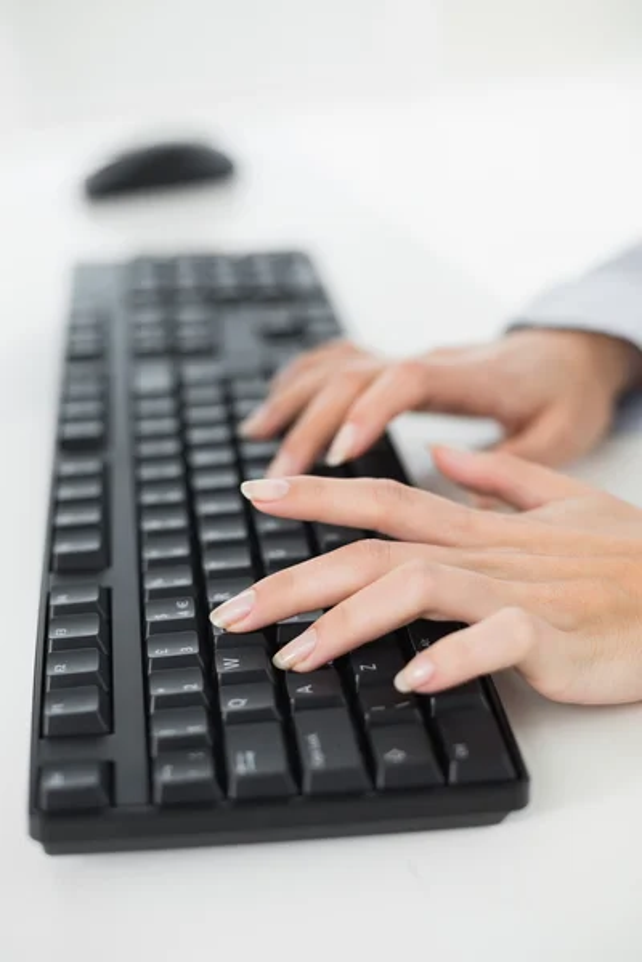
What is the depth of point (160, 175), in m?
1.029
